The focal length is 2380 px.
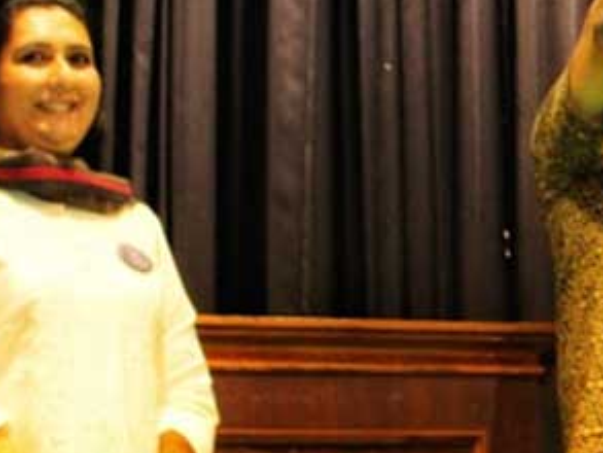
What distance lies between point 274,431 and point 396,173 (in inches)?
13.5

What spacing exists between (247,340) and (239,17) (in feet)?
1.23

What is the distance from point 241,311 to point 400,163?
259 millimetres

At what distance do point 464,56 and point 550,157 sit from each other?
165mm

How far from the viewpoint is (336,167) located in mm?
2826

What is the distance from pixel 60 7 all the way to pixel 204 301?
377mm

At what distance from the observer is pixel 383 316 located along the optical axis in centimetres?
283

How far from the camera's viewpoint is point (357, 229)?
2.83m

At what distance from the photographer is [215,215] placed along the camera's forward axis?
277cm

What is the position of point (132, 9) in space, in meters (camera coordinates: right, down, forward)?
(-0.19, -0.25, 2.73)

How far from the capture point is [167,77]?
2746 millimetres

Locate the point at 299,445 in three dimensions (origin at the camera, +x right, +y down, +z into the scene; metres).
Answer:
(0.00, 0.25, 2.75)

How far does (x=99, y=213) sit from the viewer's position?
104 inches

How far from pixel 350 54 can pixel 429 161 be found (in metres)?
0.16

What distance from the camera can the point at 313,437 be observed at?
108 inches

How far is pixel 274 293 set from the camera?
2.79m

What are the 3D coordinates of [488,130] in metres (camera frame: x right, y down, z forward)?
(0.23, -0.12, 2.88)

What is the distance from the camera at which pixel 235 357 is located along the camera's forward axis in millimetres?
2737
